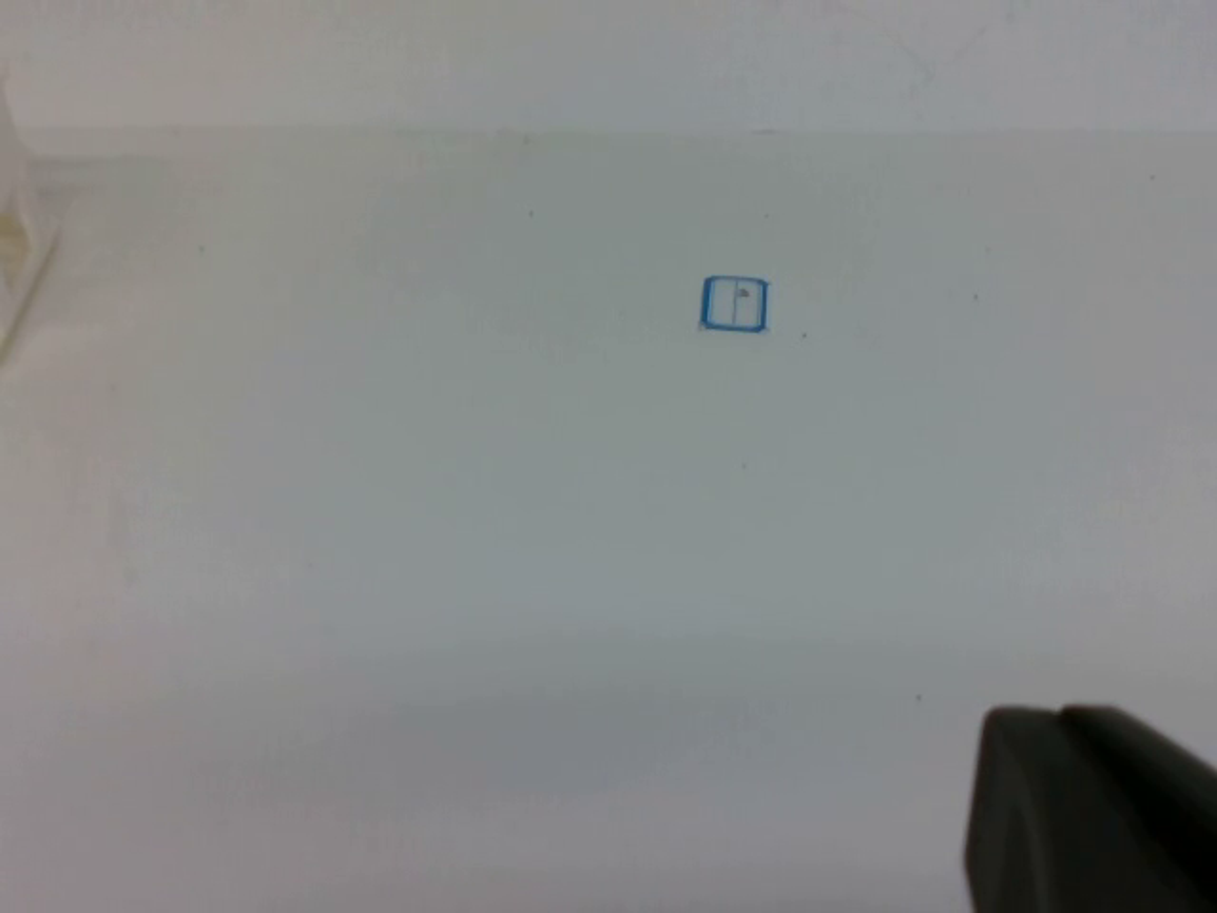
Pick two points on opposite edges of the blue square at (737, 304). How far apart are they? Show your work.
Real size ≈ 2.0 cm
Opposite edges: (702, 304), (767, 304)
Apparent size = 767 − 702 = 65 px
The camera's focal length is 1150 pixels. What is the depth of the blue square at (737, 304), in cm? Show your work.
Distance = focal length × real size / apparent size = 1150 × 2.0 / 65 = 35.4 cm
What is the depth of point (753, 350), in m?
0.345
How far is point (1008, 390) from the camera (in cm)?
33.6
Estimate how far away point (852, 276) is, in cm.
37.4
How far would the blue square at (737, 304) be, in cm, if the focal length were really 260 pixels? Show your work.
Distance = focal length × real size / apparent size = 260 × 2.0 / 65 = 8.0 cm
